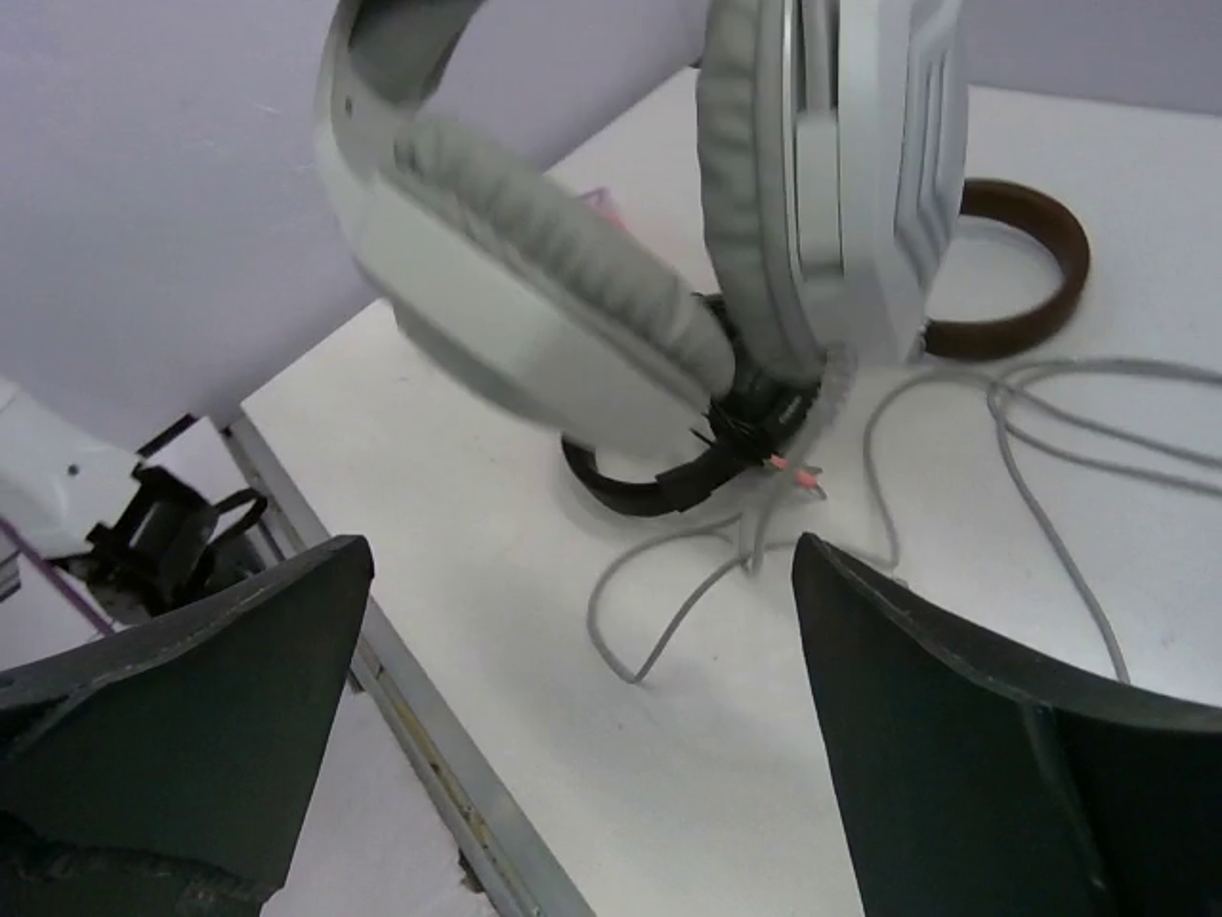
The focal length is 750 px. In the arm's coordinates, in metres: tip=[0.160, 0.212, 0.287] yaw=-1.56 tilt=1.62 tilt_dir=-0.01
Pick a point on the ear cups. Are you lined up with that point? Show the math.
Ear cups: at (554, 287)
Spot straight below the gripper: (793, 886)
Gap right in the picture: about 0.005 m (measured parallel to the ground, though from here the point appears left of the landing spot)
Gap up in the picture: about 0.048 m
Picture right, in the arm's axes = (cos(yaw), sin(yaw)) = (cos(-1.56), sin(-1.56)) = (0.011, -1.000)
Picture up, in the arm's axes = (-sin(yaw), cos(yaw)) = (1.000, 0.011)
Move = gap right * picture right + gap up * picture up = 0.005 * (0.011, -1.000) + 0.048 * (1.000, 0.011) = (0.048, -0.004) m
Goal = tip + move = (0.160, 0.212) + (0.048, -0.004) = (0.208, 0.208) m
Distance to move = sqrt(0.048^2 + (-0.004)^2) = 0.048 m
Lined up (within 0.02 m)? 0.048 >= 0.02, so no
